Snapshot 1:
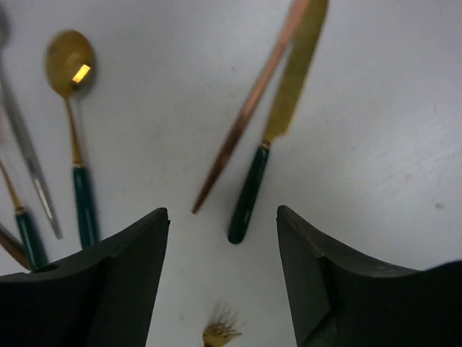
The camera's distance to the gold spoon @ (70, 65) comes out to 20.3 cm.
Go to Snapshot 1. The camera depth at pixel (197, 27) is 18.6 cm.
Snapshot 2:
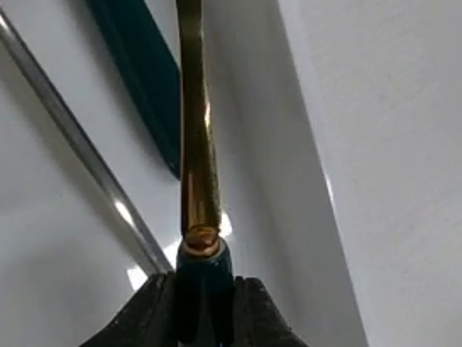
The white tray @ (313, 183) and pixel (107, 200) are 7.1 cm apart.
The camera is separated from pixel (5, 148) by 16.4 cm.
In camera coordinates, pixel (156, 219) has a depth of 18.9 cm.
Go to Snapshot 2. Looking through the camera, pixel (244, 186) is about 20.1 cm away.
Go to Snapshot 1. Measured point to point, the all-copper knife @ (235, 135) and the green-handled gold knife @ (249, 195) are 4.5 cm apart.
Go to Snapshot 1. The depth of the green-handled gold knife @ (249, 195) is 20.9 cm.
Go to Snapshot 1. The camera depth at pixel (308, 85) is 18.5 cm.
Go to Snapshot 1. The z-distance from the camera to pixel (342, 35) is 17.3 cm.
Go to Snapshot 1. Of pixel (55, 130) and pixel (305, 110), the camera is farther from pixel (55, 130).
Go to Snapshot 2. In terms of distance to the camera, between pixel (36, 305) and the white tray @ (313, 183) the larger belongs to the white tray @ (313, 183).
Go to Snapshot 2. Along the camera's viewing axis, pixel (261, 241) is 20.9 cm out.
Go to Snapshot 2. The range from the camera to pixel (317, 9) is 20.4 cm.
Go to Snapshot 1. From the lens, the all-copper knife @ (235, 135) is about 20.2 cm away.
